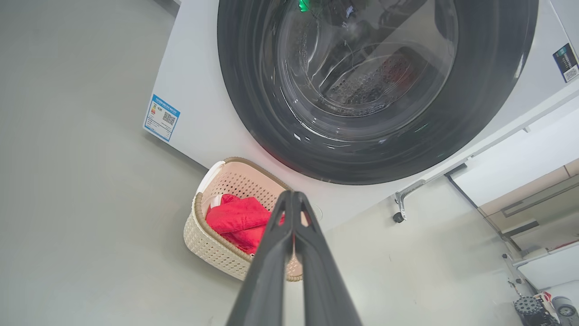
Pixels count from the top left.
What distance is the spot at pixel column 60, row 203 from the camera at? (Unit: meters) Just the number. 0.337
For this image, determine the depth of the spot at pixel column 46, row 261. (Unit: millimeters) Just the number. 297
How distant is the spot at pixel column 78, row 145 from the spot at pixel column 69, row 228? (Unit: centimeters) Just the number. 15.6
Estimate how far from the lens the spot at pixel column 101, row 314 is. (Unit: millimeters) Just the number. 319
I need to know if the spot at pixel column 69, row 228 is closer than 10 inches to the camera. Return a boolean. false
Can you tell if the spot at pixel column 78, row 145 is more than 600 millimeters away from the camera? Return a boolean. false
